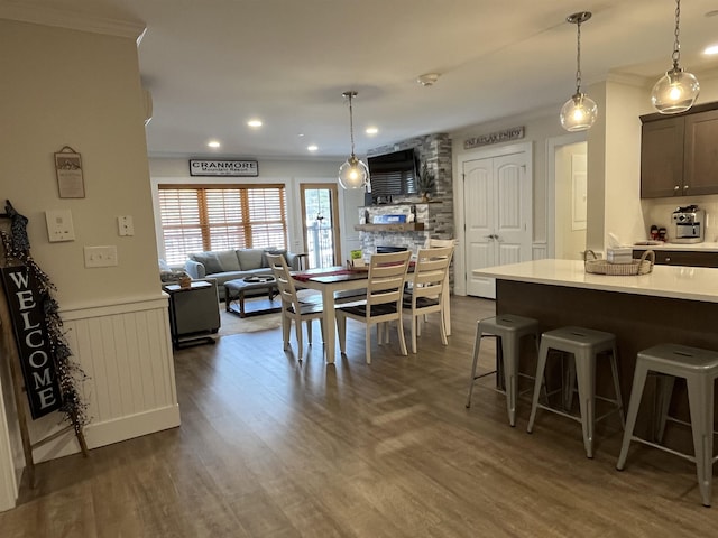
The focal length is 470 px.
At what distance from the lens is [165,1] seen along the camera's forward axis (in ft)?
8.05

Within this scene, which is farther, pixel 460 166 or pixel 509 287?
pixel 460 166

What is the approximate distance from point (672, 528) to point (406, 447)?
4.06 ft

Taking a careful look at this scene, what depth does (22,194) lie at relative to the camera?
2527mm

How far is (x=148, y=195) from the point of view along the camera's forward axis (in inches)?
113

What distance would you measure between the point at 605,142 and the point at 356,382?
10.3 ft

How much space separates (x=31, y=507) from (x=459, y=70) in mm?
4006

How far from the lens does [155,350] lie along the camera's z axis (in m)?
2.94

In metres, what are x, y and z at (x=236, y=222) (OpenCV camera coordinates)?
(-2.24, -0.85, 8.59)

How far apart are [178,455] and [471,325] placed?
3502 mm

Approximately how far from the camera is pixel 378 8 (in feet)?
8.73

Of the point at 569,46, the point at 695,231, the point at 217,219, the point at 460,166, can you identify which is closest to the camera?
the point at 569,46

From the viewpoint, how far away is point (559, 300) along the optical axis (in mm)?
2920

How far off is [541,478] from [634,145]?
12.0ft

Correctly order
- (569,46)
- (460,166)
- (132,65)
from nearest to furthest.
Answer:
1. (132,65)
2. (569,46)
3. (460,166)

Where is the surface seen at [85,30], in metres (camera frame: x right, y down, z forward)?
(-1.51, -1.32, 2.61)

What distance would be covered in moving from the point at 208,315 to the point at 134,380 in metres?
2.29

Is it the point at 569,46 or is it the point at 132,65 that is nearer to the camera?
the point at 132,65

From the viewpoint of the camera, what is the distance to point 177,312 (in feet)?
16.2

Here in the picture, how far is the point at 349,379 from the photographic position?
3.75 metres

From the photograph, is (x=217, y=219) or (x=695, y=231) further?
(x=217, y=219)

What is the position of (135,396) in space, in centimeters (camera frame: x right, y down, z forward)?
(-137, 78, 289)

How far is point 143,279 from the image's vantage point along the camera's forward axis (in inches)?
113
